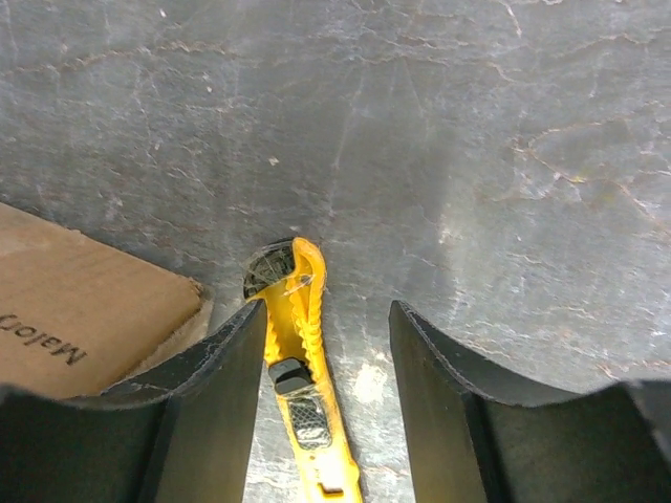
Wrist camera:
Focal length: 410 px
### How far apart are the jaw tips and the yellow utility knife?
~2.0 centimeters

